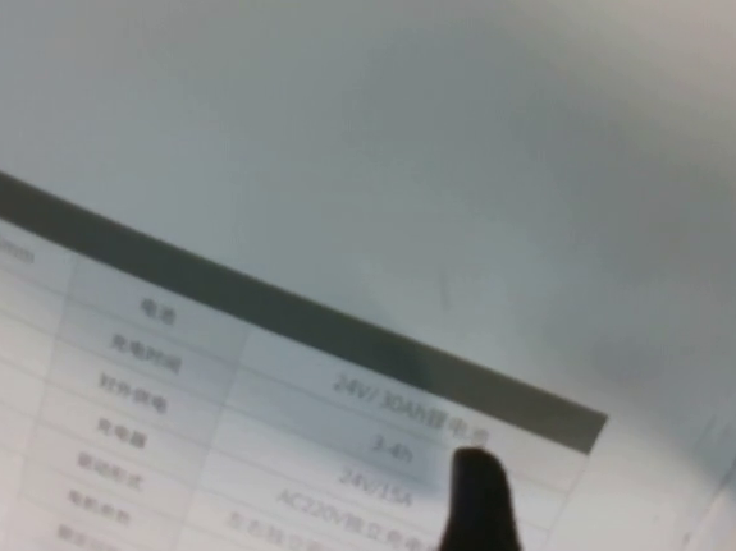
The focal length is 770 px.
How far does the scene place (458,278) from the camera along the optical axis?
0.136 m

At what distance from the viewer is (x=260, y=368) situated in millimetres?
146

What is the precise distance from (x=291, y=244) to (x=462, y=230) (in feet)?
0.104

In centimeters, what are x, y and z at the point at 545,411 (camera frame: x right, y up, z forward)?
(3.1, -2.4, 13.6)

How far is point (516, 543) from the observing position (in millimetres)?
89

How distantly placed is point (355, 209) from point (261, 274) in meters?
0.022

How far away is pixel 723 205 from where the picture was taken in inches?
4.94

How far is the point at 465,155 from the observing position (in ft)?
0.437

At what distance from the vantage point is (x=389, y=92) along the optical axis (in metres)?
0.135

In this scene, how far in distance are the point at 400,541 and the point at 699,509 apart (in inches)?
2.08

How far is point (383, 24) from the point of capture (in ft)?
0.440

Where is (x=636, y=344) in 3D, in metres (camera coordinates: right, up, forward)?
(0.045, -0.012, 0.131)

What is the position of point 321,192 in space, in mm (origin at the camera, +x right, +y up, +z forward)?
(-8, 15, 140)

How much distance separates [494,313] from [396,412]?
26 mm

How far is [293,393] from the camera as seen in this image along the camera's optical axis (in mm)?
146

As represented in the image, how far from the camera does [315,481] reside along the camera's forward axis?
0.483 ft
